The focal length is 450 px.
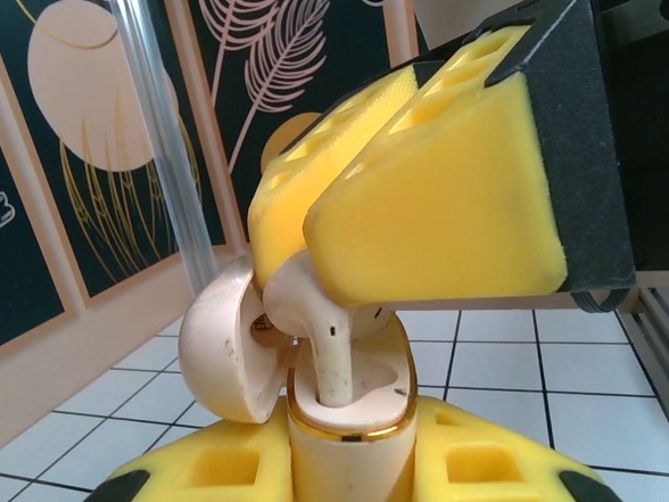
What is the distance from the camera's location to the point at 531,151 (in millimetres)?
63

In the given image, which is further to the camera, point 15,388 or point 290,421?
point 15,388

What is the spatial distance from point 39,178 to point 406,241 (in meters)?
0.672

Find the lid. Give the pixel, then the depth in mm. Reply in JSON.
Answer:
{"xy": [223, 342], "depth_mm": 66}

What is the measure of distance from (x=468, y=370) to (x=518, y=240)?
0.491 metres

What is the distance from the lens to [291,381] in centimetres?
7.6

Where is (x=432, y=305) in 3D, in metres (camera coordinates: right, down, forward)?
(0.153, 0.085, 0.696)

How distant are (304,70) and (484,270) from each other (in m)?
0.696

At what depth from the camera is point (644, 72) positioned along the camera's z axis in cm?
10.1

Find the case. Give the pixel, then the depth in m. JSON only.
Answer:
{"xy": [348, 438], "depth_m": 0.064}

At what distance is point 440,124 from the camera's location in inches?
2.49

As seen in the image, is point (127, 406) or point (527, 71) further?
point (127, 406)

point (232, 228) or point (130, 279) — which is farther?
point (232, 228)

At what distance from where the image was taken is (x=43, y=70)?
611mm

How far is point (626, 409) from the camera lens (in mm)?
413

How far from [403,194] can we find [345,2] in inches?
26.53

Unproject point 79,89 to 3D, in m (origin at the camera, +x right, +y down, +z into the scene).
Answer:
(-0.374, -0.237, 0.662)

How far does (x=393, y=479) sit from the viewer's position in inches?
2.68

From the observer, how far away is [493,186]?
64 mm
